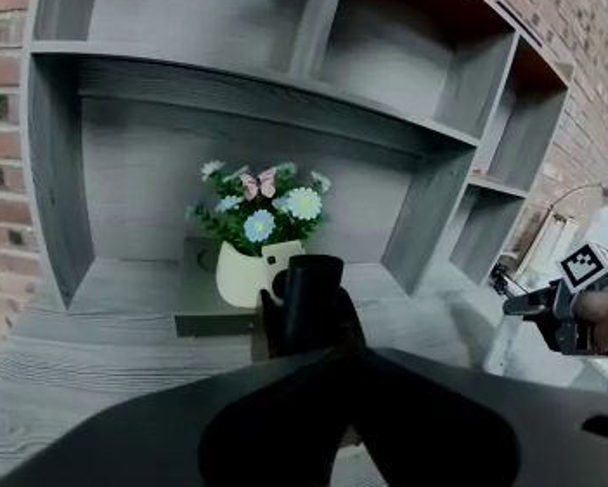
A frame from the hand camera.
Report the depth value at the spot near x=304, y=298. Give it in centimetres. Number only.
=> 22.6
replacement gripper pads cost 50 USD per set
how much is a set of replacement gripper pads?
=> A set of replacement gripper pads costs 50 USD.
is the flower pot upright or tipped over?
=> The flower pot is upright.
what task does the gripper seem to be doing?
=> Picking up or placing a potted plant
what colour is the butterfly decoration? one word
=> Pink
